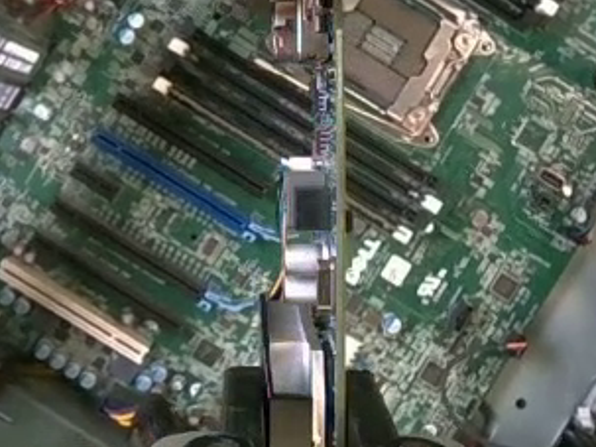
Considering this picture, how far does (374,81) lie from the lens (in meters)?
0.395

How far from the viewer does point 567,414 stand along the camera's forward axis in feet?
1.433

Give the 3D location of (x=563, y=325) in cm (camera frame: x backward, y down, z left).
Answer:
(-43.2, 5.4, -14.2)

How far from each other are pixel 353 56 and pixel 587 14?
12.4 centimetres

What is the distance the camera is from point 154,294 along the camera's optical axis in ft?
1.307

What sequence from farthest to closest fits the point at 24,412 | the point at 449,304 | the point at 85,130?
the point at 449,304 > the point at 85,130 > the point at 24,412

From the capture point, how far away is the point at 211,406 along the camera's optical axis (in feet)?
1.336

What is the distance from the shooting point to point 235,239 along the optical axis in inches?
15.74

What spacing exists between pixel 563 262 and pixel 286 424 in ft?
1.012

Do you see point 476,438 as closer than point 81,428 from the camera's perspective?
No

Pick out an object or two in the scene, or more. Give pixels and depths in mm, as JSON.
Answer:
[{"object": "gpu", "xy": [323, 227], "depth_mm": 151}, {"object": "processor socket", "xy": [412, 50], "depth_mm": 394}, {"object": "motherboard", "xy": [539, 136], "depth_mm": 408}]

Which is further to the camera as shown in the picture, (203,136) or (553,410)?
(553,410)

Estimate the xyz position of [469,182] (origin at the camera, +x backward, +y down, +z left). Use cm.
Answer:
(-40.7, -2.2, -8.8)

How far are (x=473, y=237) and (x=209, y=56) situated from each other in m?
0.164

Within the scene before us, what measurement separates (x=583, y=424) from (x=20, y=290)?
30.0cm

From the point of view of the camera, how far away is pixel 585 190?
413 mm

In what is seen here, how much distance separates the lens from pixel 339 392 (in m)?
0.141

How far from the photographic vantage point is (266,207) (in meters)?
0.398
